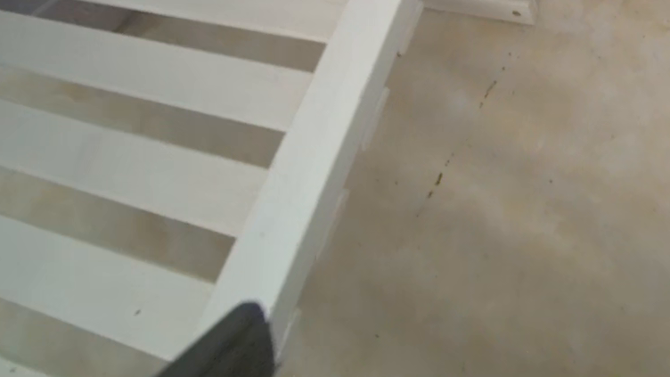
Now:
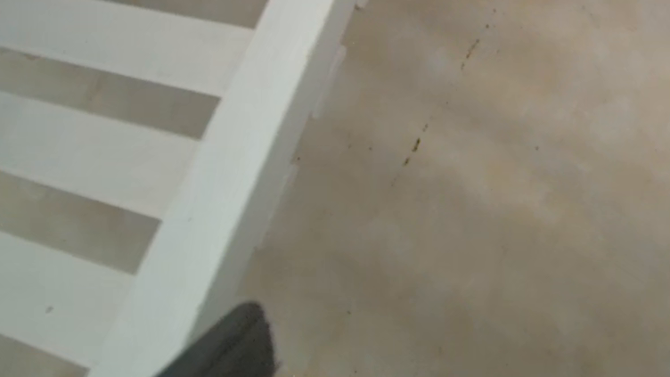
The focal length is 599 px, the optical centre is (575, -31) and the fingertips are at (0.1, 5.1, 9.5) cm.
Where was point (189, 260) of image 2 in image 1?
[260, 272]
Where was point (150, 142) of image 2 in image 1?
[223, 169]
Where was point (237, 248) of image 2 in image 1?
[301, 262]
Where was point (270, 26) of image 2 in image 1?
[327, 70]
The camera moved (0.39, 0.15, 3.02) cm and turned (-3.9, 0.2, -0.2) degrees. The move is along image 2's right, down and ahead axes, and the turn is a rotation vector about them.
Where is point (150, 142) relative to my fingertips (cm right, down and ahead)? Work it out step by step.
Match in image 1: (223, 169)
Lens distortion: small
Without the rotation = (223, 169) rotated by (3.9, -0.2, 0.2) degrees = (227, 124)
Disparity in x = 227 - 150 = 77 px
Pixels from centre = 227 - 575 = -348 px
Depth = (focal length · move right - pixels from centre · move ahead) / disparity = (599 · 0.39 - (-348) · 3.02) / 77 = (233.61 - (-1050.96)) / 77 = 1284.57 / 77 = 16.7 cm
Right of the camera ≈ -11.9 cm
Down from the camera ≈ 4.4 cm
Offset = (right, down, depth) - fingertips = (-11.9, 4.4, 16.7) - (0.1, 5.1, 9.5) = (-12.0, -0.7, 7.2) cm
Would the fingertips close on that exact spot? no
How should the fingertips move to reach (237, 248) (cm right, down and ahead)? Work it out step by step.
Match in image 1: (301, 262)
Lens distortion: small
Without the rotation = (301, 262) rotated by (3.9, -0.2, 0.2) degrees = (306, 213)
Disparity in x = 306 - 237 = 69 px
Pixels from centre = 306 - 575 = -269 px
Depth = (focal length · move right - pixels from centre · move ahead) / disparity = (599 · 0.39 - (-269) · 3.02) / 69 = (233.61 - (-812.38)) / 69 = 1045.99 / 69 = 15.2 cm
Right of the camera ≈ -8.6 cm
Down from the camera ≈ 6.6 cm
Offset = (right, down, depth) - fingertips = (-8.6, 6.6, 15.2) - (0.1, 5.1, 9.5) = (-8.7, 1.5, 5.7) cm
Would the fingertips close on that exact spot? no
